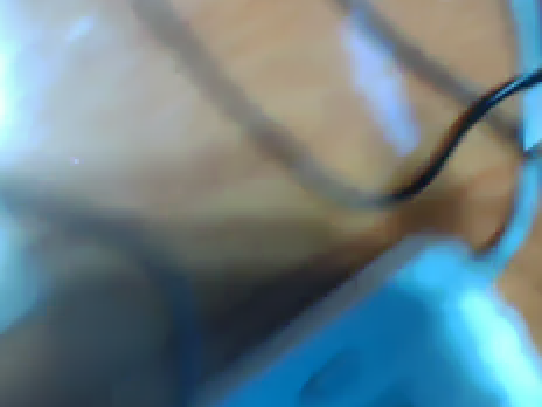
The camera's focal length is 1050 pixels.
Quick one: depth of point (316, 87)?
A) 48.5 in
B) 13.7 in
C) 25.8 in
B)
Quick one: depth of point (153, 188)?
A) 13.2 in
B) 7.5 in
A)
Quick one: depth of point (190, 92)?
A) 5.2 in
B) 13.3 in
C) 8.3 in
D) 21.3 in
B)
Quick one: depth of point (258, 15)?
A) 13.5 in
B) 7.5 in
A)
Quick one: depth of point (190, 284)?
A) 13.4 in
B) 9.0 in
A)
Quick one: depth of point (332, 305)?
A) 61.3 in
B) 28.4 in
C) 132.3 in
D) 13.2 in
D)
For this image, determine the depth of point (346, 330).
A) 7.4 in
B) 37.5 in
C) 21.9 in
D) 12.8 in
D)
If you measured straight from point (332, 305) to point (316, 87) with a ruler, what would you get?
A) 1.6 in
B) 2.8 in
B)
